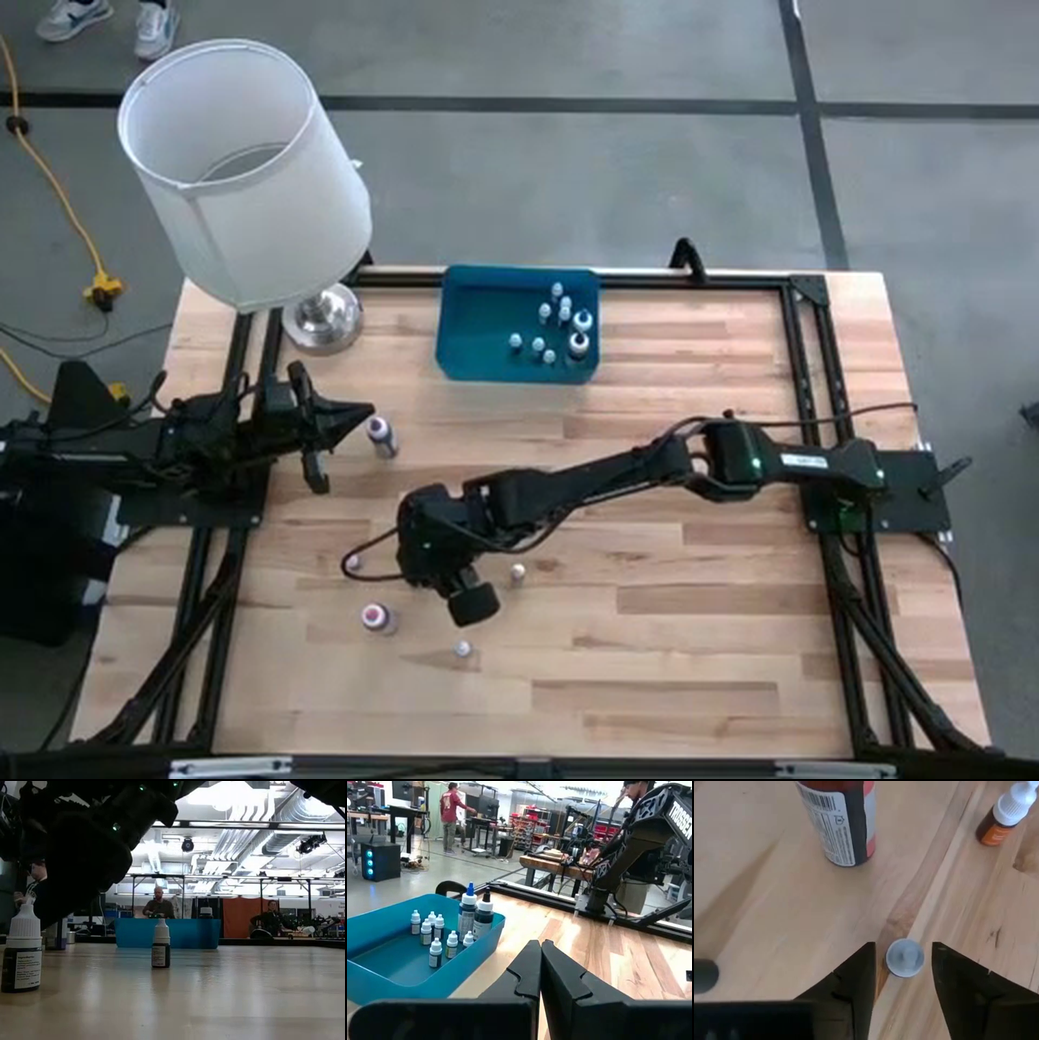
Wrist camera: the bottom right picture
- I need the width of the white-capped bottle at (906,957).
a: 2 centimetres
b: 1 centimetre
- a
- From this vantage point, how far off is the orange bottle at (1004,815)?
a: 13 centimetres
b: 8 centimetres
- a
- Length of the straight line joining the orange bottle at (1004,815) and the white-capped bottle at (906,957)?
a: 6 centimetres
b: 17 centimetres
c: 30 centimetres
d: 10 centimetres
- d
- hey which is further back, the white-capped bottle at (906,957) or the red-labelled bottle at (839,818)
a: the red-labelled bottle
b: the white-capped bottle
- b
